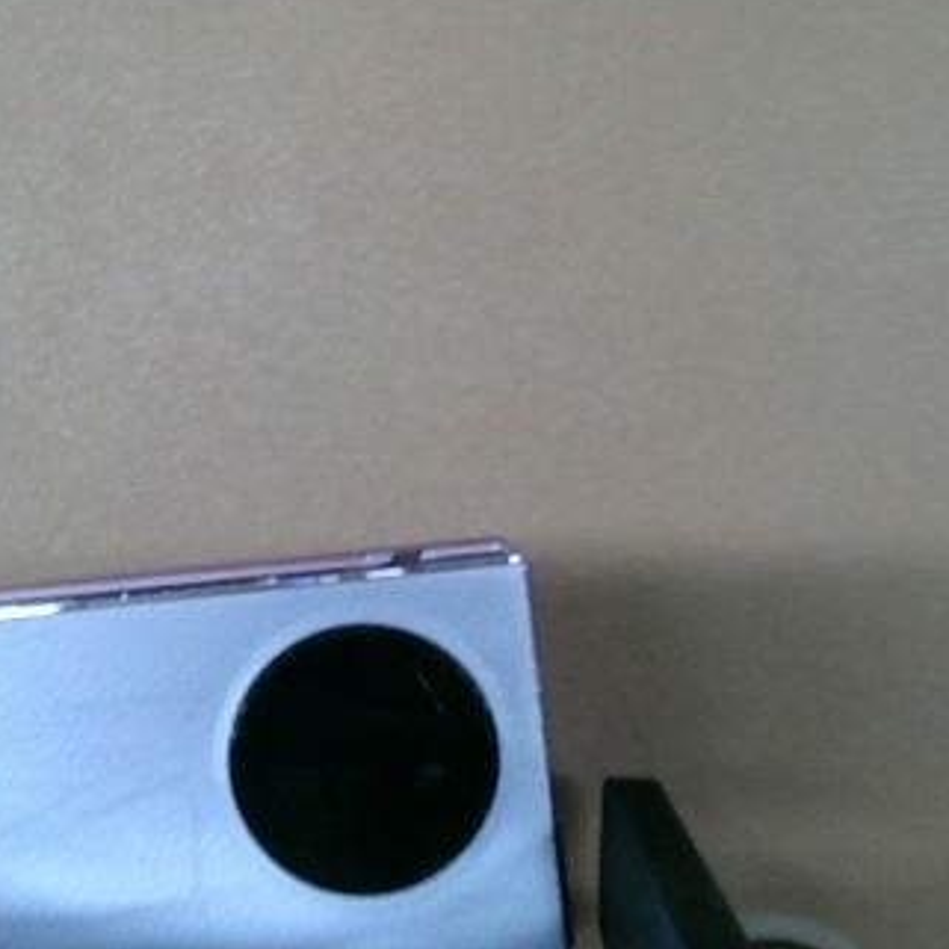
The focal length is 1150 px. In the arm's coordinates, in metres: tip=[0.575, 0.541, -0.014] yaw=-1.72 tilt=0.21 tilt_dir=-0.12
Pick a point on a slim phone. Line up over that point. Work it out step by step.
Slim phone: pixel (255, 844)
Going straight down, the gripper lands at: (275, 805)
Error right in the picture ≈ 0.000 m
Error up in the picture ≈ 0.004 m
Picture right, in the arm's axes = (cos(yaw), sin(yaw)) = (cos(-1.72), sin(-1.72)) = (-0.149, -0.989)
Picture up, in the arm's axes = (-sin(yaw), cos(yaw)) = (0.989, -0.149)
Move = error right * picture right + error up * picture up = 0.000 * (-0.149, -0.989) + 0.004 * (0.989, -0.149) = (0.004, -0.001) m
New position = tip + move = (0.575, 0.541) + (0.004, -0.001) = (0.579, 0.540) m
Distance to move = sqrt(0.004^2 + (-0.001)^2) = 0.004 m
Lined up to begin with (within 0.02 m)? 0.004 < 0.02, so yes
